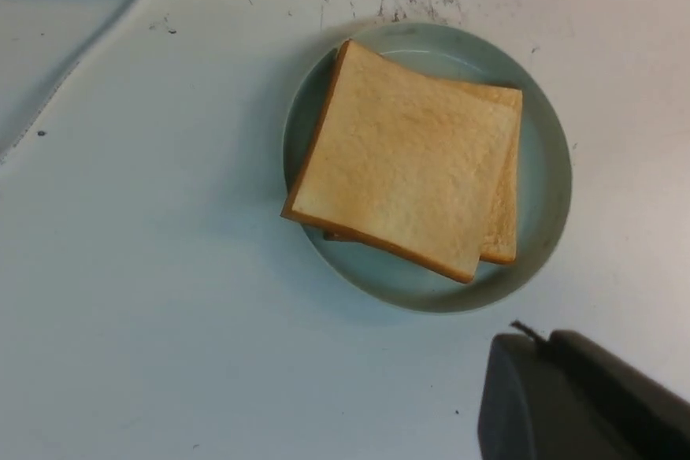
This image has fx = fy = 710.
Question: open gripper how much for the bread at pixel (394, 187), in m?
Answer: 0.110 m

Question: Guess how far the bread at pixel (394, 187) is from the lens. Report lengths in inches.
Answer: 16.1 in

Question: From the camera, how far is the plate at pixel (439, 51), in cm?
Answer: 46.8 cm

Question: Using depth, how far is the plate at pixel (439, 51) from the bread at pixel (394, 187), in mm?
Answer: 115 mm

